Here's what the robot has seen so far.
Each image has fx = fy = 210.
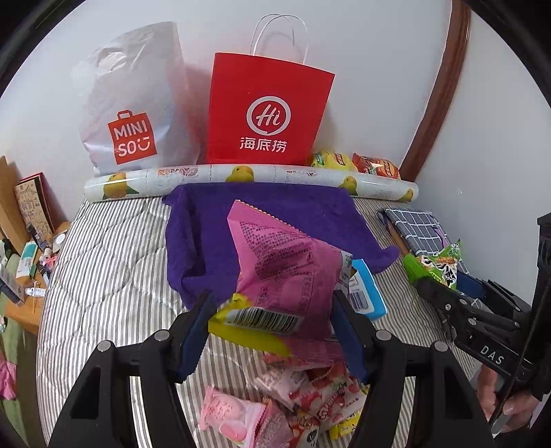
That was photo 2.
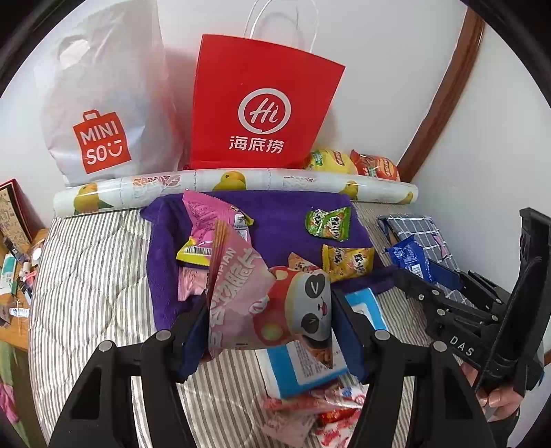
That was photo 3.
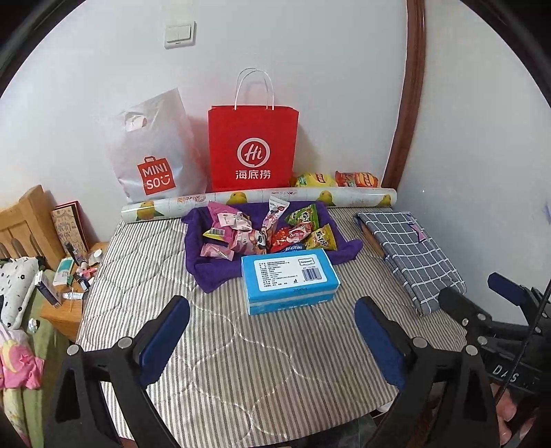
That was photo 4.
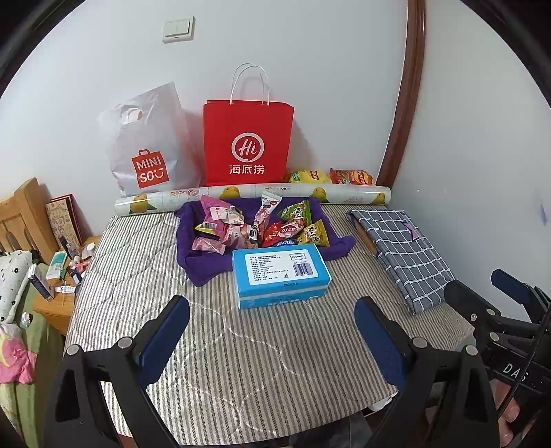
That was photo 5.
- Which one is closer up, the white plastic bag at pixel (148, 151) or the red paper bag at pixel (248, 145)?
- The white plastic bag.
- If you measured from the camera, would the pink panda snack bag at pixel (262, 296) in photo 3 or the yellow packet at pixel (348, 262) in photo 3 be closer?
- The pink panda snack bag.
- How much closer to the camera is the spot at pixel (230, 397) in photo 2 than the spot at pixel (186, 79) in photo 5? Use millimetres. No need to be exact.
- 302 mm.
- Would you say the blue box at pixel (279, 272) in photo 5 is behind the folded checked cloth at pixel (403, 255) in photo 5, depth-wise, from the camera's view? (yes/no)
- No.
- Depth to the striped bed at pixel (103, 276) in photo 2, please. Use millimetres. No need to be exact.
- 231 mm.
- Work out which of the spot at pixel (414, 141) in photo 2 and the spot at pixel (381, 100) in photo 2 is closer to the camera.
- The spot at pixel (381, 100) in photo 2.
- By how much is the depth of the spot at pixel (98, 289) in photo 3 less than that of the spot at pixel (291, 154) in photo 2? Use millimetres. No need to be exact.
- 240 mm.
